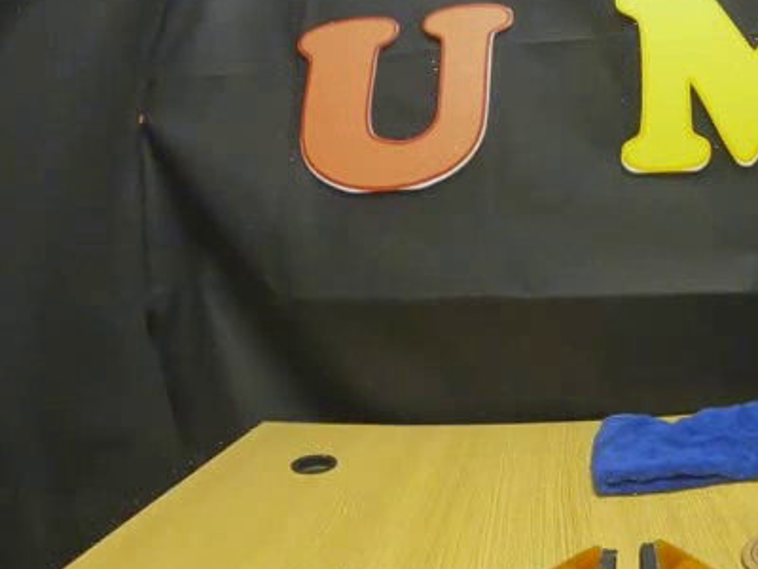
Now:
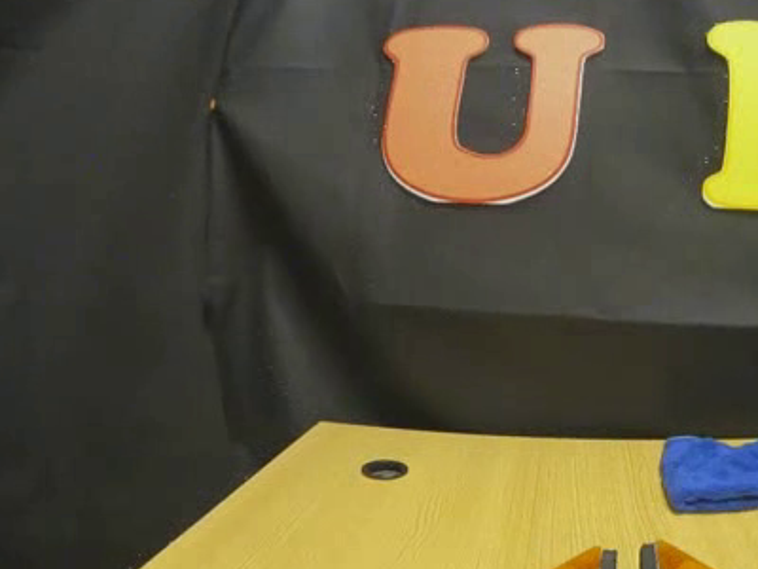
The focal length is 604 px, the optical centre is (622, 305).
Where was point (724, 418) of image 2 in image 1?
[663, 393]
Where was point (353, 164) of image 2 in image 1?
[273, 162]
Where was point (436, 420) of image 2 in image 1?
[374, 412]
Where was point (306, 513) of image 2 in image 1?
[238, 511]
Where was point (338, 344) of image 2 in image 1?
[278, 343]
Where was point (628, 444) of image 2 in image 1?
[563, 427]
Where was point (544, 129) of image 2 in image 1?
[457, 109]
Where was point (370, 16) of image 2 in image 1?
[285, 17]
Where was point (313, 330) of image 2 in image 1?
[251, 331]
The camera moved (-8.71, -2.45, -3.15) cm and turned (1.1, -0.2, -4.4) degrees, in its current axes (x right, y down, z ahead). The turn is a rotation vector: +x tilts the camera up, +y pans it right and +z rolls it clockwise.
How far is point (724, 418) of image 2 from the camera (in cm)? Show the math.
In image 1: (663, 393)
Lens distortion: too large to triangulate
Estimated depth ≈ 77.6 cm
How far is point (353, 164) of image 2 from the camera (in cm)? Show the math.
In image 1: (273, 162)
Lens distortion: too large to triangulate
Estimated depth ≈ 74.5 cm
